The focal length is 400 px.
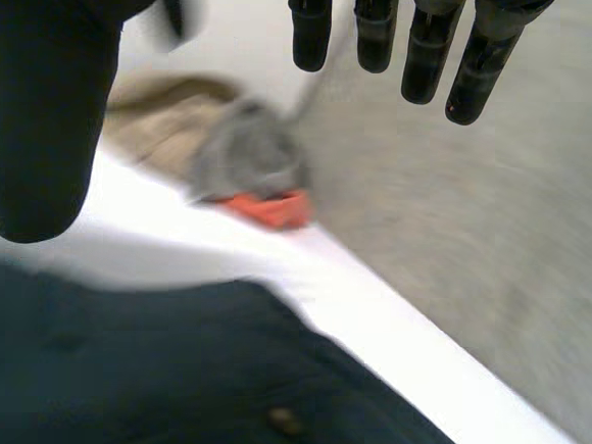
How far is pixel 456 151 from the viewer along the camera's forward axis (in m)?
0.668

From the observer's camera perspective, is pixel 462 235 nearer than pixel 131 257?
No

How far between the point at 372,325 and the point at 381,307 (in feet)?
0.273

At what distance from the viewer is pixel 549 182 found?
1.861 feet

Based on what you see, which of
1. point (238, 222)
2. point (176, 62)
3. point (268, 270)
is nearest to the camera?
point (268, 270)

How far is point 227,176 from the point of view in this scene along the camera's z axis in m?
0.615

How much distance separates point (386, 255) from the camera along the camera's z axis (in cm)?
72.6

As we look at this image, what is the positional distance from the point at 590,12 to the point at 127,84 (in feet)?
2.375

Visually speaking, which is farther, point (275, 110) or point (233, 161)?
point (275, 110)

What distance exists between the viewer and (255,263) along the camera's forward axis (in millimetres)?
487

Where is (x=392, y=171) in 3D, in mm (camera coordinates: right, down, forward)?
(179, -93, 745)

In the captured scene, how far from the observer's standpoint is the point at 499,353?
0.577 m

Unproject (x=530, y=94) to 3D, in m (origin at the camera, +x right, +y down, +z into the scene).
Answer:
(0.356, -0.194, 0.603)

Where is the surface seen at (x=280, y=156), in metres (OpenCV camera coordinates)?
(-0.029, -0.118, 0.728)

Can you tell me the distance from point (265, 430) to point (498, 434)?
1.017 feet

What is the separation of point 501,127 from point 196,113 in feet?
1.610

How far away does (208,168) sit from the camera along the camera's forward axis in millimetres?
595

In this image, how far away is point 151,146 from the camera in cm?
60.1

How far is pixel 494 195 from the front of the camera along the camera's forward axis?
61.6 centimetres

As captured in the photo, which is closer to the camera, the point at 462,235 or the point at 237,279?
the point at 237,279

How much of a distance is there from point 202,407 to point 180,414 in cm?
1.4

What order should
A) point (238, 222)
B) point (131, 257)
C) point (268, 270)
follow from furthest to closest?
point (238, 222)
point (268, 270)
point (131, 257)

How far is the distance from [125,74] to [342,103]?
1.411 feet
